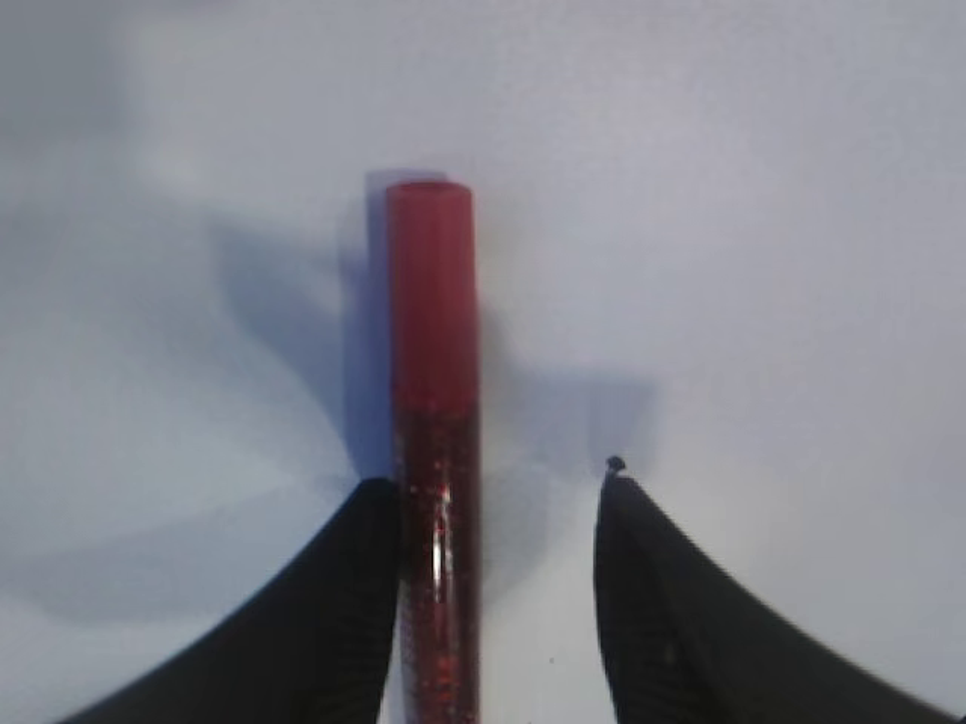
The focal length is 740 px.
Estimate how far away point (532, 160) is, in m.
0.109
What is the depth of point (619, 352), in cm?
12.3
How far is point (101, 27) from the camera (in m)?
0.095
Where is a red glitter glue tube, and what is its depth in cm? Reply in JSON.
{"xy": [430, 211], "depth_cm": 10.1}
